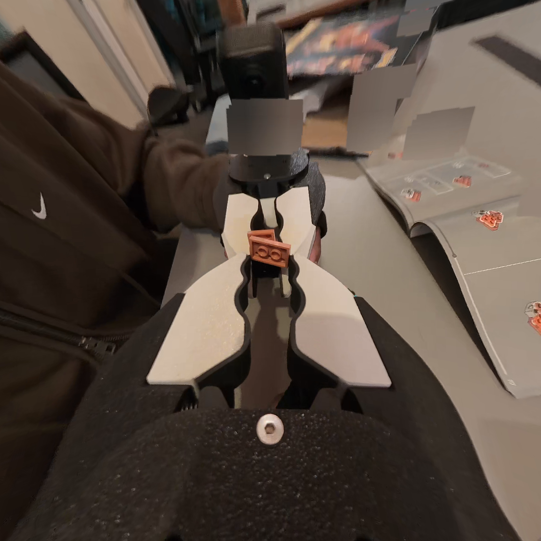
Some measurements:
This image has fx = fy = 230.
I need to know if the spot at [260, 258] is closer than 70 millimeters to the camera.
No
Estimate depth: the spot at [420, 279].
238 millimeters
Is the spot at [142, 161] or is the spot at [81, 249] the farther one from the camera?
The spot at [142, 161]
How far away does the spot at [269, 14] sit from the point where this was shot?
1350 millimeters
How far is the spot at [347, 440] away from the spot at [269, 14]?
2030 millimeters
